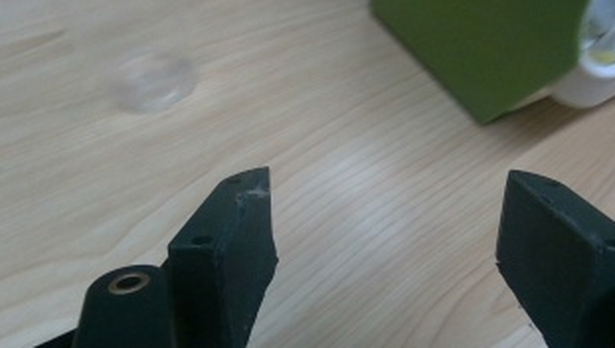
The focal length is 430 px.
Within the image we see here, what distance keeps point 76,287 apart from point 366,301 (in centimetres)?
12.1

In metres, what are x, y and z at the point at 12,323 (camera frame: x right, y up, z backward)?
(-0.116, -0.059, -0.178)

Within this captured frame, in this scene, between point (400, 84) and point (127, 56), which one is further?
point (400, 84)

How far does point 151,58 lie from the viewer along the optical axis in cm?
21.2

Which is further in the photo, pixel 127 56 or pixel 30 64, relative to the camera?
pixel 30 64

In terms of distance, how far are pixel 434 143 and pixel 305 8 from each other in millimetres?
136

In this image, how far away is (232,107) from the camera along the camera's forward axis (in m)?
0.24

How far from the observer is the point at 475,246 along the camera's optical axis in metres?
0.19

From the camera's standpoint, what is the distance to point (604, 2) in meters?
0.20

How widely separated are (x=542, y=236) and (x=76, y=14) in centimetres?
19.1

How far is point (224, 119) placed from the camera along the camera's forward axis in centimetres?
23.5

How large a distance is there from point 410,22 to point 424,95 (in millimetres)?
45

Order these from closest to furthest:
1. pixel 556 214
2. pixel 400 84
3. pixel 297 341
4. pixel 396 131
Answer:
pixel 556 214 < pixel 297 341 < pixel 396 131 < pixel 400 84

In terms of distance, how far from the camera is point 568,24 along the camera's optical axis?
0.16 metres

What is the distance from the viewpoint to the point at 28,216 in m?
0.20

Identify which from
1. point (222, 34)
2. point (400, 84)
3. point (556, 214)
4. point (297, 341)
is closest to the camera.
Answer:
point (556, 214)

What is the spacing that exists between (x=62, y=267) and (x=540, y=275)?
18.8 centimetres

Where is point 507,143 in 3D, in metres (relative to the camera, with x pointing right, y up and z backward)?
(0.108, 0.017, -0.223)

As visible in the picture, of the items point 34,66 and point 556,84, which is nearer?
point 556,84

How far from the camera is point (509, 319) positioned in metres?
0.17

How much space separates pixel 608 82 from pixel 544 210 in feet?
0.40

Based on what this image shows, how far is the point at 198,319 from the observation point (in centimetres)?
7.4

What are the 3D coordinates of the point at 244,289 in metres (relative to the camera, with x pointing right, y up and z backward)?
(-0.012, -0.022, -0.082)
